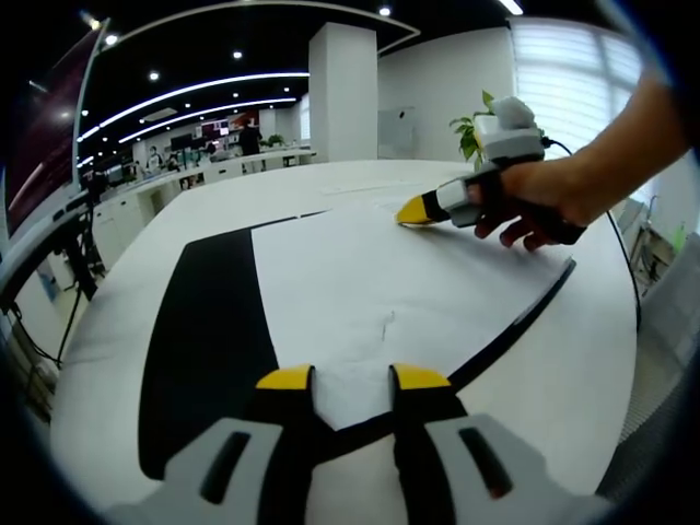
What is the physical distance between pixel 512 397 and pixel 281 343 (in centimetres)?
15.0

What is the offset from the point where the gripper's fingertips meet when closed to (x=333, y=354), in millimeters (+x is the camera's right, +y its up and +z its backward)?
(-15, 3, -15)

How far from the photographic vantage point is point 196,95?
351.0cm

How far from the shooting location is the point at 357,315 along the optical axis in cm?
15.9

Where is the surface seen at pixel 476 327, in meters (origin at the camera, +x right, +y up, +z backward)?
(0.085, -0.045, -0.138)

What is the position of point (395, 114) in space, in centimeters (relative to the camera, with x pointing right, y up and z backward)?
(64.0, 221.2, -289.9)

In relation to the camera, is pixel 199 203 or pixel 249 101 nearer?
pixel 199 203

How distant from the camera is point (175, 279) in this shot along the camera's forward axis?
0.203 meters

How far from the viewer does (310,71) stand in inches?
92.92

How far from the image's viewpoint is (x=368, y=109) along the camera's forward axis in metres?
2.509

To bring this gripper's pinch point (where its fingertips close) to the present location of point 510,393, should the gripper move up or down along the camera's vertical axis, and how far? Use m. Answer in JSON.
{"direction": "down", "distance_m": 0.020}

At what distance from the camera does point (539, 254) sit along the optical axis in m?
0.218

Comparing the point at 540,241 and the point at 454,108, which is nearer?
the point at 540,241

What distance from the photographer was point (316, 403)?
10.2cm

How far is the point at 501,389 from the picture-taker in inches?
3.92

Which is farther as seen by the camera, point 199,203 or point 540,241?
point 199,203

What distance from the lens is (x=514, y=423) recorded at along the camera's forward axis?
0.257ft

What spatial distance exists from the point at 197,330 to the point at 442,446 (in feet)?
0.576

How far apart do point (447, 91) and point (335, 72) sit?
4.744ft

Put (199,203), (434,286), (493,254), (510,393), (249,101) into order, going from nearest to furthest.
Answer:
(510,393), (434,286), (493,254), (199,203), (249,101)

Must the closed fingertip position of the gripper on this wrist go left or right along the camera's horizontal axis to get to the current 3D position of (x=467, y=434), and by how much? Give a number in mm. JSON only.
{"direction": "right", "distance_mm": 32}

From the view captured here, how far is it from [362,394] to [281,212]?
33.0 cm

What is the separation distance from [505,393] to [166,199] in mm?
3553

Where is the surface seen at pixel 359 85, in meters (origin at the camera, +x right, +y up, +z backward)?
(0.084, 2.213, -2.275)

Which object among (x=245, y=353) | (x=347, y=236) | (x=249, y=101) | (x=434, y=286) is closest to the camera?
(x=245, y=353)

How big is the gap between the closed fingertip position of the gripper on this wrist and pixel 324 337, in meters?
0.036

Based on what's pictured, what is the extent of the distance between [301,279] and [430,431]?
166mm
